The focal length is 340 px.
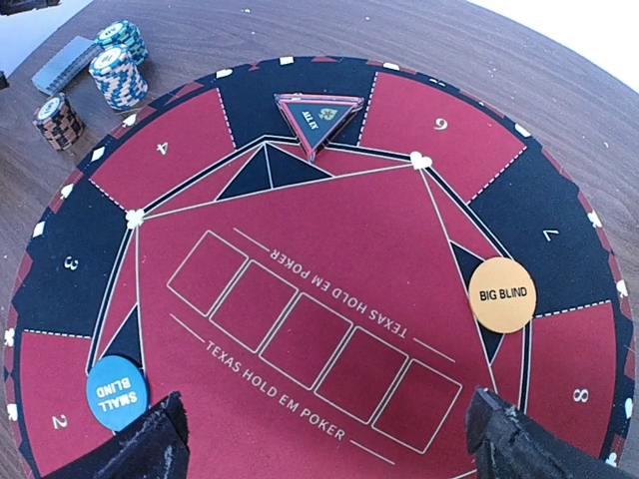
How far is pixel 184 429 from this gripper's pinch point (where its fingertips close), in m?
0.047

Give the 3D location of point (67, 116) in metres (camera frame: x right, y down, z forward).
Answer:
(-0.235, -0.110, 0.234)

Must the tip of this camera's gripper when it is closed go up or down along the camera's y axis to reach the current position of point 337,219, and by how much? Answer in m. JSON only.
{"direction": "up", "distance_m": 0.066}

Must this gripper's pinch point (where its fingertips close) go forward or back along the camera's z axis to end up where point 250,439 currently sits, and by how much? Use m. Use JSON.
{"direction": "forward", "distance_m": 0.069}

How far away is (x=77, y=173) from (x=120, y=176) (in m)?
0.053

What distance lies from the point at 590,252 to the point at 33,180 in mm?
487

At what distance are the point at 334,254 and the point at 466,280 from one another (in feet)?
0.274

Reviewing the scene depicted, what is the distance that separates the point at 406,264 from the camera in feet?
0.659

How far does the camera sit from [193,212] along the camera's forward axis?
0.218 metres

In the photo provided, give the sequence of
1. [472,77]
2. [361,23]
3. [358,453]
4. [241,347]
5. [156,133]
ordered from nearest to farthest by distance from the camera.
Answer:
[358,453], [241,347], [156,133], [472,77], [361,23]

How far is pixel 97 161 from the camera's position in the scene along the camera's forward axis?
240mm

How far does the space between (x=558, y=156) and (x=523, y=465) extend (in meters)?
0.266

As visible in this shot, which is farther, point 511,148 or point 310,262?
point 511,148

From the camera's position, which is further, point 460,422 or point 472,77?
point 472,77

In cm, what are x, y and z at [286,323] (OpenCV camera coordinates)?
(-2.2, 5.0, 18.8)

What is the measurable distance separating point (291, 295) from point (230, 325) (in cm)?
4.0

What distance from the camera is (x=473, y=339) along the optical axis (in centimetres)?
18.1

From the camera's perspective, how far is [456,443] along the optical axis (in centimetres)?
15.7

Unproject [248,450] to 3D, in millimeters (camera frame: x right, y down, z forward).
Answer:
(-42, 118, 159)

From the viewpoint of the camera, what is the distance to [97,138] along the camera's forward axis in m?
0.254

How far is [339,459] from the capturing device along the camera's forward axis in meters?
0.157

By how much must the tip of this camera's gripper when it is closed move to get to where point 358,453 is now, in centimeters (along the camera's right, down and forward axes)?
(1.7, 6.3, 6.6)

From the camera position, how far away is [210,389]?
0.173m

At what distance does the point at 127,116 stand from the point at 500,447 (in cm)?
34.3

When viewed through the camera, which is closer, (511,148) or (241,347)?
(241,347)

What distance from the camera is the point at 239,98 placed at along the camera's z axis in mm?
259

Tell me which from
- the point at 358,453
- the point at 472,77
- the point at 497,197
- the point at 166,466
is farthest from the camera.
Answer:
the point at 472,77
